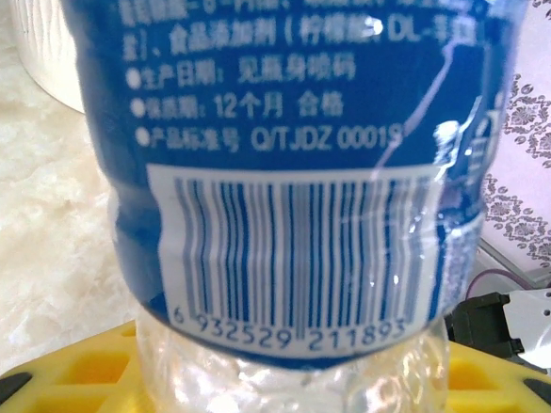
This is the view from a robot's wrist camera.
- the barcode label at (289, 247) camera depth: 5 cm
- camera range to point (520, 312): 35 cm
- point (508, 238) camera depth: 67 cm
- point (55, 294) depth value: 32 cm
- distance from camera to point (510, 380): 6 cm
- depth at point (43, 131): 39 cm
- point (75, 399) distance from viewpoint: 6 cm
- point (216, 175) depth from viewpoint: 5 cm
